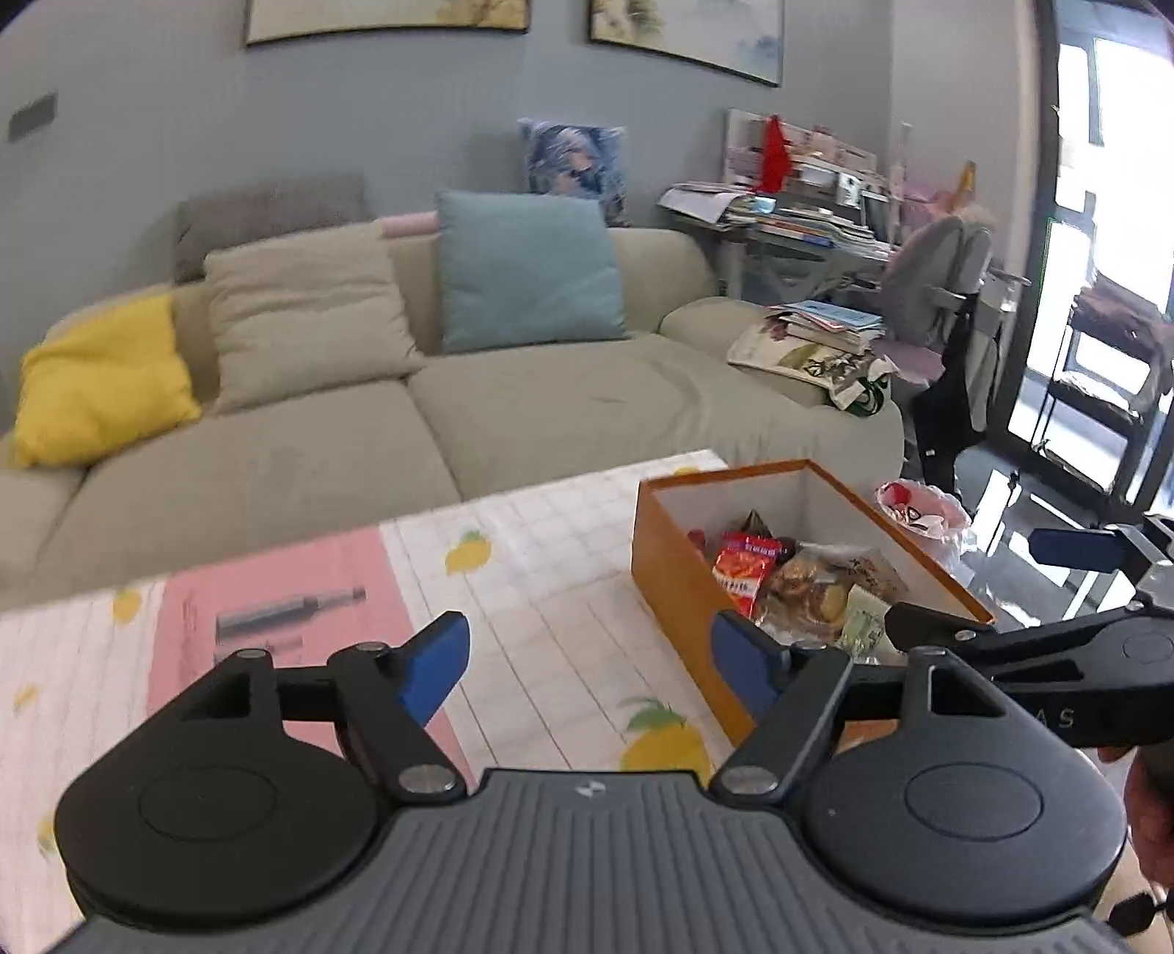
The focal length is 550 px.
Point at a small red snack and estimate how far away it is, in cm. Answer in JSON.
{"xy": [748, 558], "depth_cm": 52.5}
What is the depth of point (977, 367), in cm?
111.3
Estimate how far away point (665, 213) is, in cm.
158.8
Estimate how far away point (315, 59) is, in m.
0.928
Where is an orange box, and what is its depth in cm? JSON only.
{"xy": [800, 501], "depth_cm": 59.1}
